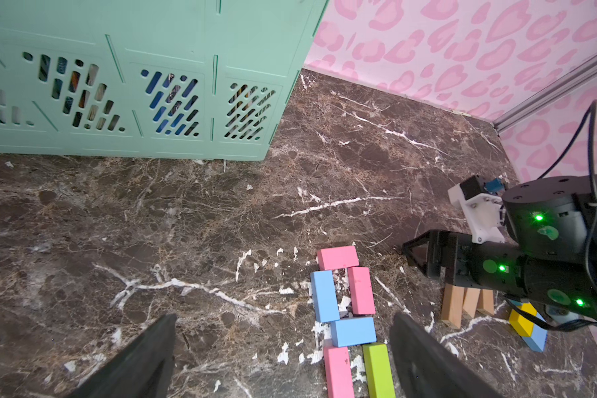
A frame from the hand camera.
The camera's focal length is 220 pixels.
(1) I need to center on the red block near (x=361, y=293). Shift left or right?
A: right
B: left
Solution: A
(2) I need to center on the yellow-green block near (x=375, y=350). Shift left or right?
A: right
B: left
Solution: A
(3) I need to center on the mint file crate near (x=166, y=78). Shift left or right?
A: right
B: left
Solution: B
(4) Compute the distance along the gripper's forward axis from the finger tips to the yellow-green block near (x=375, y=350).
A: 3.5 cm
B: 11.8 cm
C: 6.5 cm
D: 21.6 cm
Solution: B
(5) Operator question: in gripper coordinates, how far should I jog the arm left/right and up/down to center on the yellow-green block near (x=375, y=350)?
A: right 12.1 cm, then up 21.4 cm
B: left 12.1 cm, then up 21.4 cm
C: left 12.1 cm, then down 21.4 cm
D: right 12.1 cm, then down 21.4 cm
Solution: D
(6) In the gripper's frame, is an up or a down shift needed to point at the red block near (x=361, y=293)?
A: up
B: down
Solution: B
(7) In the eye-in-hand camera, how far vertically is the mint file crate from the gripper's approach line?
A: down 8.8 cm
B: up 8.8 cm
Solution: B
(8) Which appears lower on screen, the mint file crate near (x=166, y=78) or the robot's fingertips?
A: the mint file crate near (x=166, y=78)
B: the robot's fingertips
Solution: B
